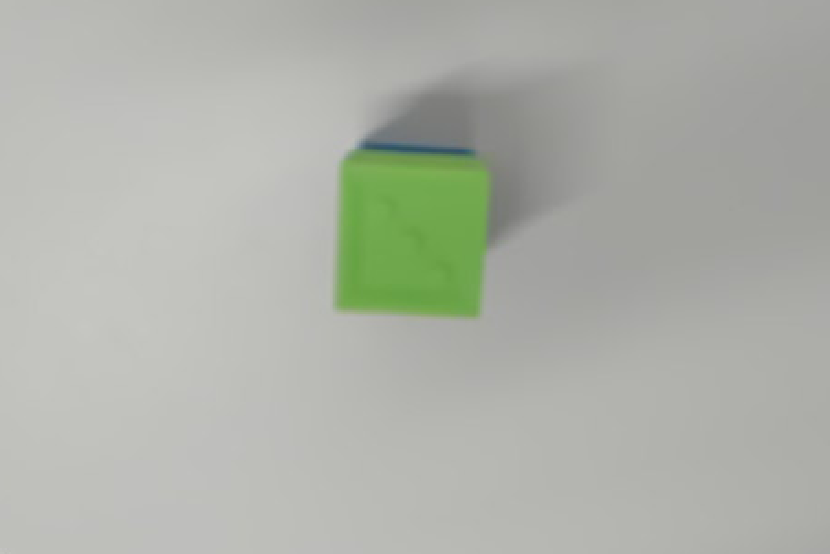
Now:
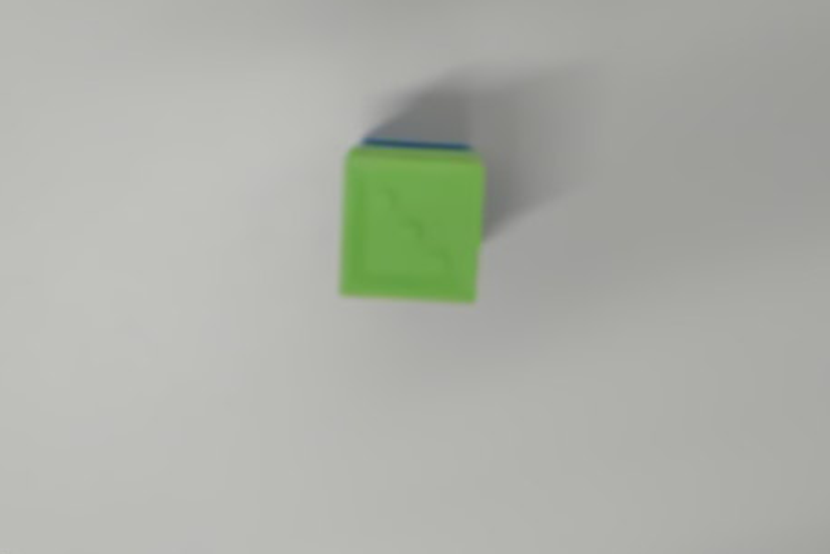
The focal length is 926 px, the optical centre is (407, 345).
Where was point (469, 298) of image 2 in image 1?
[473, 310]
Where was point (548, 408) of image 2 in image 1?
[555, 422]
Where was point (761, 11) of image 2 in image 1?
[775, 8]
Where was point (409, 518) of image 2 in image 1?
[411, 537]
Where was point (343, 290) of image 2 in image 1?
[340, 302]
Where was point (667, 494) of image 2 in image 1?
[680, 511]
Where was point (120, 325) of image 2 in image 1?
[108, 339]
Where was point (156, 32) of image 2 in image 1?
[144, 33]
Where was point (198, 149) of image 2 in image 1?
[189, 156]
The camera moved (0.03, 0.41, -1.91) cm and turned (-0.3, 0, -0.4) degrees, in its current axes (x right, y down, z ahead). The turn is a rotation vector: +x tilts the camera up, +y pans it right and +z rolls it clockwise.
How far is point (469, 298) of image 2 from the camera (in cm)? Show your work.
In image 1: (473, 310)
Lens distortion: small
Without the rotation = (473, 310) rotated by (0.3, 0, 0.4) degrees = (473, 306)
Shift in y = 306 − 298 = 8 px, too small to triangulate
Depth by eye ≈ 36.4 cm
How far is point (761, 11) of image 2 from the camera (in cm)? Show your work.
In image 1: (775, 8)
Lens distortion: small
Without the rotation = (775, 8) rotated by (0.3, 0, 0.4) degrees = (778, 5)
Shift in x = 778 − 761 = 17 px
Pixels from centre = 778 − 407 = 371 px
Depth = (focal length × move right − pixels from centre × move ahead) ÷ shift = (926 × 0.03 − 371 × (-1.91)) ÷ 17 = (27.78 − (-708.61)) ÷ 17 = 736.39 ÷ 17 = 43.3 cm
